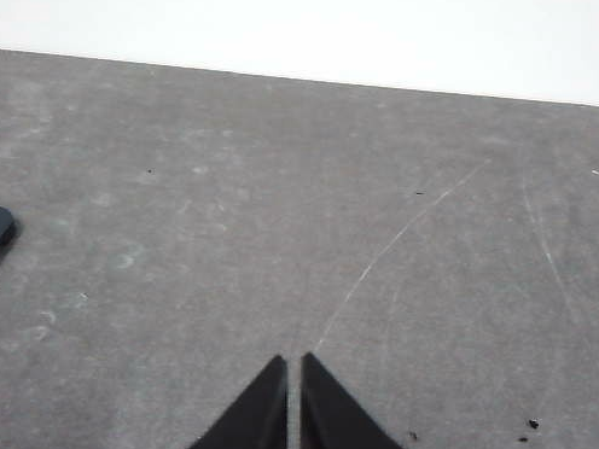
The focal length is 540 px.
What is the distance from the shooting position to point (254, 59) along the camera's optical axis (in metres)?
0.680

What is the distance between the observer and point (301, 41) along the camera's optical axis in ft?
2.199

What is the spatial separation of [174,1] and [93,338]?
48.5 centimetres

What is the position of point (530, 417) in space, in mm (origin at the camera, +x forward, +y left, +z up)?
(269, -114, -95)

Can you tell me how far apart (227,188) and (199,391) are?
0.205 metres

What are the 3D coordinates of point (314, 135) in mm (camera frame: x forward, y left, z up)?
(542, -15, 88)

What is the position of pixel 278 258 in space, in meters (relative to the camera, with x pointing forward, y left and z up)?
(0.359, 0.014, -0.023)

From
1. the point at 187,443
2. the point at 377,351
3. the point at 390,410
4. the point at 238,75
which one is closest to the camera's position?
the point at 187,443

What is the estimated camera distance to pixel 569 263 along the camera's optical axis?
393 mm

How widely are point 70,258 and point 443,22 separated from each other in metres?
0.524

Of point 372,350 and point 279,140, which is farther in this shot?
point 279,140

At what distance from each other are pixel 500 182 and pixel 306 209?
19.6 cm

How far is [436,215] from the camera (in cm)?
43.3

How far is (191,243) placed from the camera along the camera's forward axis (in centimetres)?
36.2

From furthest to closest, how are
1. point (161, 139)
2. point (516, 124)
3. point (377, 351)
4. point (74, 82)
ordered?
point (516, 124) → point (74, 82) → point (161, 139) → point (377, 351)

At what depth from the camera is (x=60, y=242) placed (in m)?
0.347

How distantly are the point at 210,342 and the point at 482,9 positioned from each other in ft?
1.807

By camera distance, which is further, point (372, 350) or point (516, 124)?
point (516, 124)

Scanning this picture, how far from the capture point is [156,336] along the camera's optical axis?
28.6 cm

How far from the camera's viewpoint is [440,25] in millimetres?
664

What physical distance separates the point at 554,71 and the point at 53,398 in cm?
68.0

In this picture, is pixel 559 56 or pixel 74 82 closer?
pixel 74 82

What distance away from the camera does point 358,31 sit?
66.6cm
